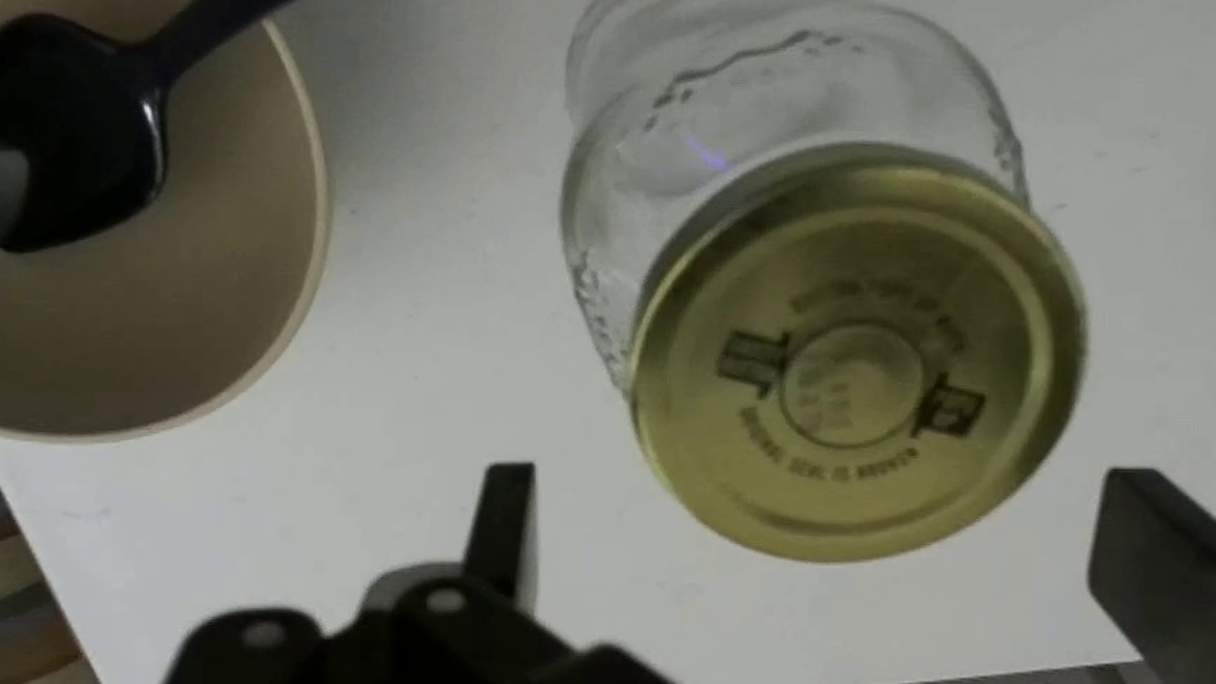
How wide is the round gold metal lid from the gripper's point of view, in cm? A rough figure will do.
6

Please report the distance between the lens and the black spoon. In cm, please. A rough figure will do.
25

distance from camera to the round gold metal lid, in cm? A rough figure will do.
14

